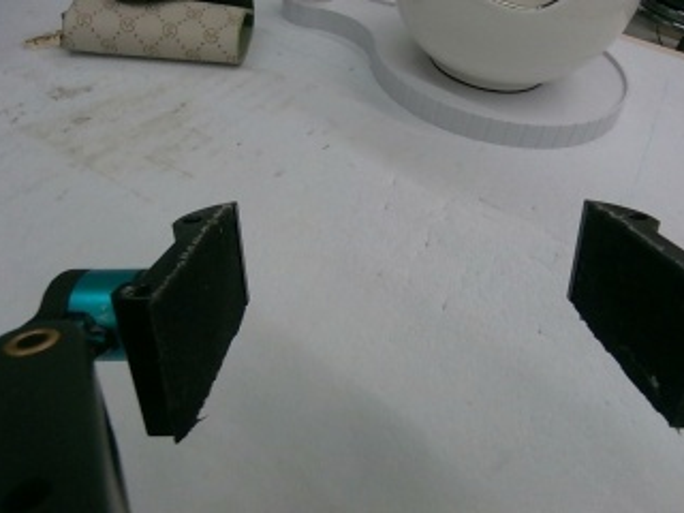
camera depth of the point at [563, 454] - 5.6 inches
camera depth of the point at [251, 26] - 12.7 inches
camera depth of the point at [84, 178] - 8.6 inches
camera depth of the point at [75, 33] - 11.0 inches
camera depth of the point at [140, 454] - 5.5 inches
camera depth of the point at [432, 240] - 8.0 inches
